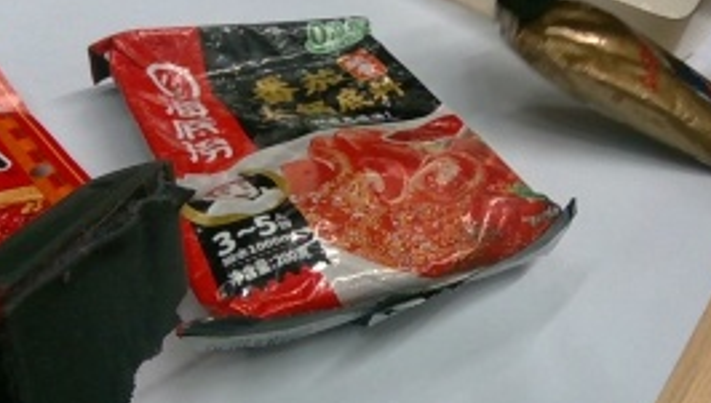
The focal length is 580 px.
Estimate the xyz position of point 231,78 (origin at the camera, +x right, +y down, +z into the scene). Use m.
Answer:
(-0.063, -0.063, 0.300)

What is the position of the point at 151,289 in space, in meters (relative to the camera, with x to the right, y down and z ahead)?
(-0.027, 0.012, 0.081)

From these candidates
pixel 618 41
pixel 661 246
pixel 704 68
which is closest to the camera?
pixel 661 246

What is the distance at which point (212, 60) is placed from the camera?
301mm

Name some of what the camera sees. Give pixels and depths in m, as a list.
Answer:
- gold foil bag (645, 86): 0.297 m

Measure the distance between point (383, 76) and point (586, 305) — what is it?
154 millimetres

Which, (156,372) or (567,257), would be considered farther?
(567,257)

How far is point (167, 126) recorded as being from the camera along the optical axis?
0.817 ft

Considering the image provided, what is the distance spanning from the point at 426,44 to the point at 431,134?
164mm

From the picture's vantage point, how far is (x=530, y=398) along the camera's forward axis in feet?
0.634

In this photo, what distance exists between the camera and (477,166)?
0.227 m

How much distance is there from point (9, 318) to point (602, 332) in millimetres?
209

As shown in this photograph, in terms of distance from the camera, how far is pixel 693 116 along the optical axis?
0.301 meters

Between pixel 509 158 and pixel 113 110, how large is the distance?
20.0 cm

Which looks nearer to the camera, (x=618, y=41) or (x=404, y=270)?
(x=404, y=270)

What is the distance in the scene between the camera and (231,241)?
0.185m

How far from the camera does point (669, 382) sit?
206 mm

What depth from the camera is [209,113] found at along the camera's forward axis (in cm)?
26.8
